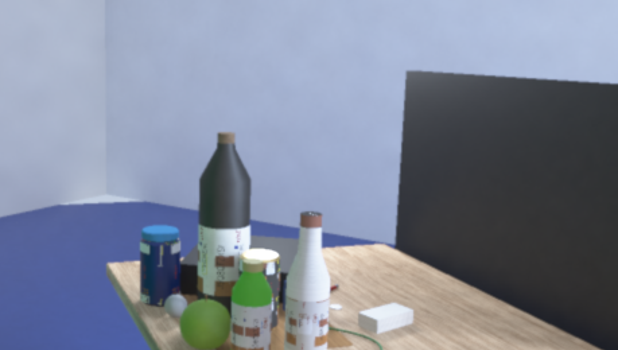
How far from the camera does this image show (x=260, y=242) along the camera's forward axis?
1535 mm

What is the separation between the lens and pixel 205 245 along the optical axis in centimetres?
124.7

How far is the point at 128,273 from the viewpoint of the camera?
4.844ft

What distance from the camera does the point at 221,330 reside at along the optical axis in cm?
110.0

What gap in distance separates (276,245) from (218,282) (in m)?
0.29

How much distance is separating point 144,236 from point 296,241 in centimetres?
38.0

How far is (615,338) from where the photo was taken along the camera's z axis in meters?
1.26

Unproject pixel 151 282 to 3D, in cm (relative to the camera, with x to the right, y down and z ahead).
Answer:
(-27.6, 18.8, 128.7)

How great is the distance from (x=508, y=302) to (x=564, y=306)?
14.5cm

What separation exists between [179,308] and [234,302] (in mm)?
199

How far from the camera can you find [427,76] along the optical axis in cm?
170.3

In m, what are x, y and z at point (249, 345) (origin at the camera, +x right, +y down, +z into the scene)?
(-0.086, 0.245, 1.073)

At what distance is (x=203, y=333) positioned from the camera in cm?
108.9

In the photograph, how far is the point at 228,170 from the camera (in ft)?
4.03

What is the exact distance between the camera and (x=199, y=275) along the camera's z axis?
126.7 centimetres

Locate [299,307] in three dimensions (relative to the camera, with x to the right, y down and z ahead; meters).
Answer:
(-0.014, 0.182, 1.031)
